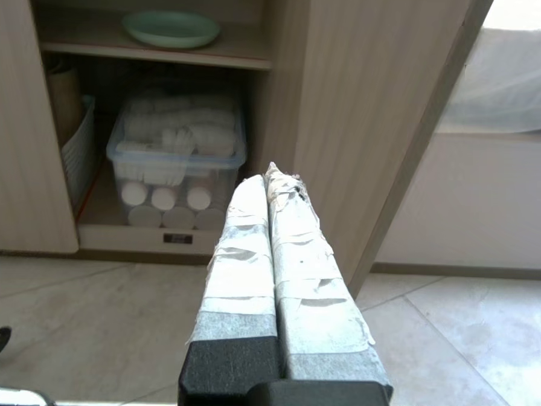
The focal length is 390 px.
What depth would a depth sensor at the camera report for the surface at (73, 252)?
~93.9 cm

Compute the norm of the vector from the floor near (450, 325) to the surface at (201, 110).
~83.1 cm

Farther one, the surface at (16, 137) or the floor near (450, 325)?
the floor near (450, 325)

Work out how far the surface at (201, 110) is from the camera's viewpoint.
~102.6 cm

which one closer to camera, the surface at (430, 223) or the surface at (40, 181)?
the surface at (40, 181)

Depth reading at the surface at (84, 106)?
~103.0 cm

